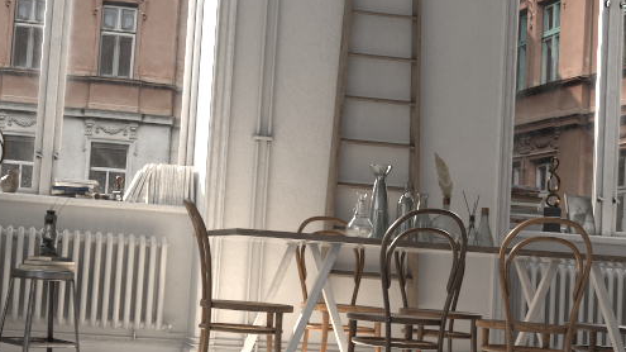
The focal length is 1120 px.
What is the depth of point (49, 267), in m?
6.031
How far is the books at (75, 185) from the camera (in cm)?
663.8
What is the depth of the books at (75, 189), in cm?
664.8
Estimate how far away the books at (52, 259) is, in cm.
605.8
